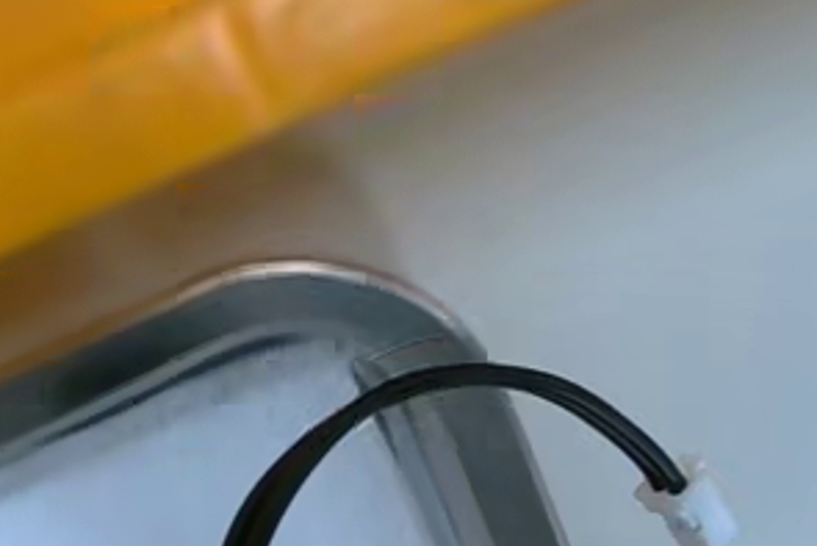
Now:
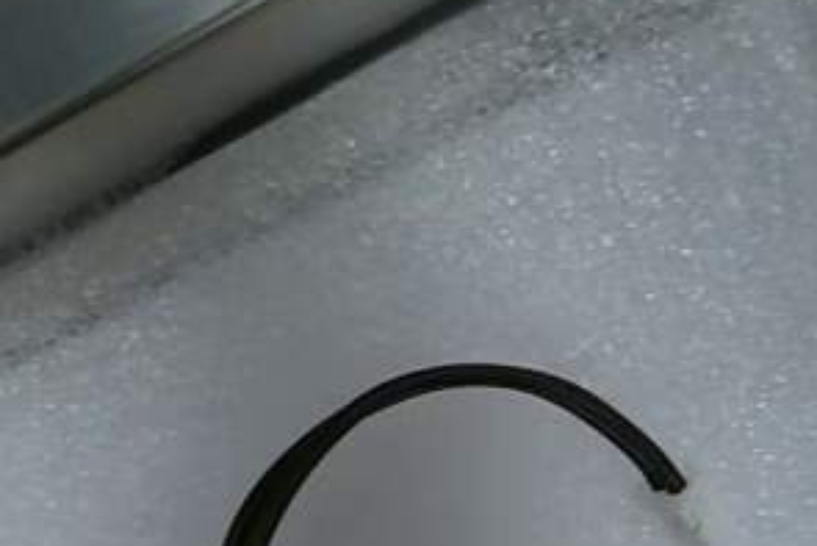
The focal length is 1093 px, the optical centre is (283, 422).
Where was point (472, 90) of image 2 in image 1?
[205, 398]
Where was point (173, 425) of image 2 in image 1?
out of view
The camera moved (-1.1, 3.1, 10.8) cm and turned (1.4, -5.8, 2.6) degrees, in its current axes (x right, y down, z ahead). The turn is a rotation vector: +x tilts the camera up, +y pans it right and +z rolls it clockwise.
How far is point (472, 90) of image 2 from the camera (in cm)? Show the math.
In image 1: (205, 398)
Lens distortion: small
With the camera's turn undone = (205, 398) rotated by (-1.4, 5.8, -2.6) degrees = (315, 426)
Disparity in y = 426 − 90 = 336 px
Pixels from centre = 426 − 422 = 4 px
Depth = (focal length × move down − pixels from centre × move ahead) ÷ disparity = (1093 × 3.1 − 4 × 10.8) ÷ 336 = (3388.3 − 43.2) ÷ 336 = 3345.1 ÷ 336 = 10.0 cm
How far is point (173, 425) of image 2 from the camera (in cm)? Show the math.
In image 1: out of view, so can't triangulate
Estimated depth ≈ 10.7 cm
